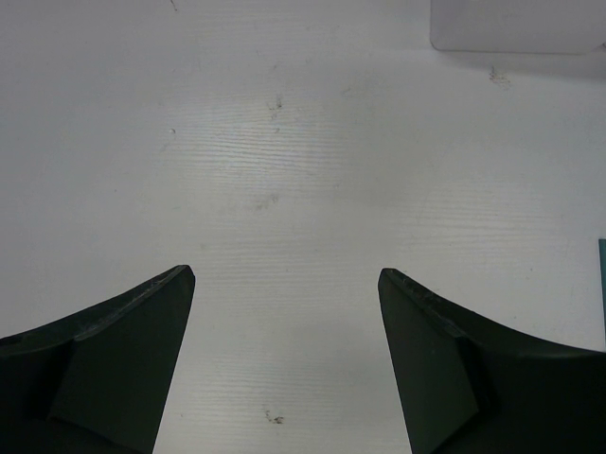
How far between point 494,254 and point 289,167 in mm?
193

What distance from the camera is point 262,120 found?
1.063ft

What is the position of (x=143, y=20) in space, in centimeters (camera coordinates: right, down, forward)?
(-13.9, -19.0, 32.7)

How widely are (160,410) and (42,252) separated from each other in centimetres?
27.8

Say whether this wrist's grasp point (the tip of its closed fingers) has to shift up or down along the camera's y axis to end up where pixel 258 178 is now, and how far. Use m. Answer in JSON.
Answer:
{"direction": "up", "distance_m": 0.064}

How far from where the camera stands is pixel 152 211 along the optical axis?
32.4cm

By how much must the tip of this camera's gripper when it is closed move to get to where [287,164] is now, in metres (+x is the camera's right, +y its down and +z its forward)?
(-0.004, -0.077, 0.173)

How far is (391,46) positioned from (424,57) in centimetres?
3.1

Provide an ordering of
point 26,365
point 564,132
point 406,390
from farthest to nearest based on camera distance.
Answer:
point 564,132 → point 406,390 → point 26,365

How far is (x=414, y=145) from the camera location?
321 mm

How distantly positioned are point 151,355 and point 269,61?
286mm

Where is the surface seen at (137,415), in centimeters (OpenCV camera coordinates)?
(-4.4, 5.0, 10.1)

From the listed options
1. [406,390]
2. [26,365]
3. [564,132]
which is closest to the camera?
[26,365]

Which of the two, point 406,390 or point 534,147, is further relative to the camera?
point 534,147

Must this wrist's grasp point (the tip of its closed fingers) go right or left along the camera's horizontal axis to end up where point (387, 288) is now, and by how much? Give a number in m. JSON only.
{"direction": "right", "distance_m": 0.038}

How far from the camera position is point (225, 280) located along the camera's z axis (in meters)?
0.32

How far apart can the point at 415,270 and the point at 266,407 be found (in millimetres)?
174

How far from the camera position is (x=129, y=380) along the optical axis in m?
0.10

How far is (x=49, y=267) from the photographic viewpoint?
12.76 inches

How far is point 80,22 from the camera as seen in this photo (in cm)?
32.8

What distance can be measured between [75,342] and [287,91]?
29.2 centimetres

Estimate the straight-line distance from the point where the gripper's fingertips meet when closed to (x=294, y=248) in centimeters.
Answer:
17.2

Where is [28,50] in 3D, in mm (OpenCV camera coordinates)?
(-242, -164, 328)

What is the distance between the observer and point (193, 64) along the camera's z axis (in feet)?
1.07

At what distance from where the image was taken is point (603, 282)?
12.43 inches

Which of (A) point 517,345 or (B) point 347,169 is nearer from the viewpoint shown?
(A) point 517,345
